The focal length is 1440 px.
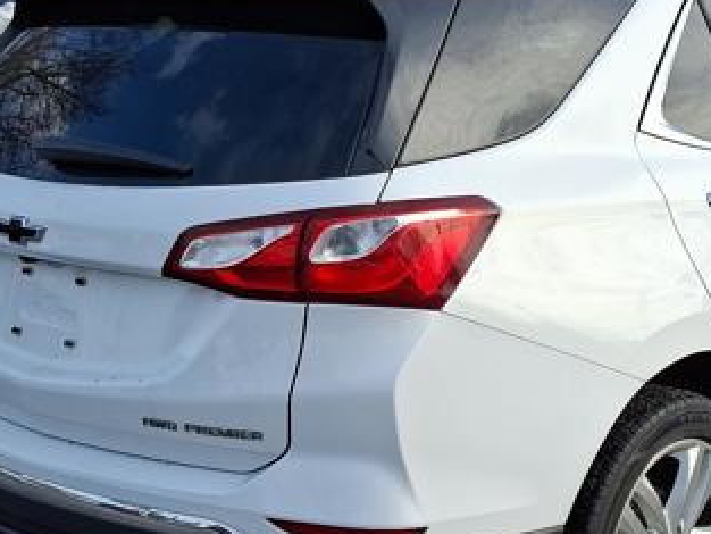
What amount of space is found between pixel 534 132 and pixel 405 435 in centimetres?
74

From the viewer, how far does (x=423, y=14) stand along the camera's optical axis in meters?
2.96

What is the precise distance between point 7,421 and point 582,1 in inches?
62.9

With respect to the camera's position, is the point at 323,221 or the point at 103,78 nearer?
the point at 323,221

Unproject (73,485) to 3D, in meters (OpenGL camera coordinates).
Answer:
(-0.58, -0.45, -3.05)

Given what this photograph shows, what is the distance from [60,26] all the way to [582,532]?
5.71 ft

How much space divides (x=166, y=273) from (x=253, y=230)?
211 millimetres

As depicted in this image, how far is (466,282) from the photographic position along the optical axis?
2766mm

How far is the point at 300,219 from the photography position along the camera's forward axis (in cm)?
274

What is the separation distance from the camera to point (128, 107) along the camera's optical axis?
316cm

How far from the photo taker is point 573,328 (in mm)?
2927

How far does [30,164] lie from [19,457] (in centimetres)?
64

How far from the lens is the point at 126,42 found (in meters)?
3.33

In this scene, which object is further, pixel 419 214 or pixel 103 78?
pixel 103 78

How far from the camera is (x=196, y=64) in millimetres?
3131

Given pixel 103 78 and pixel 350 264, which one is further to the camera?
pixel 103 78

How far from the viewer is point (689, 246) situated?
3220mm

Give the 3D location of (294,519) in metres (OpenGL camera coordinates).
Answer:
(-0.12, -0.48, -2.76)

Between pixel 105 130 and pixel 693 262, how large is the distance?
133 cm

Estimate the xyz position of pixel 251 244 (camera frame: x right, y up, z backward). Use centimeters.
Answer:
(-20, 4, -278)

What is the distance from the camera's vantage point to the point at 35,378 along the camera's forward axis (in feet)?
10.3
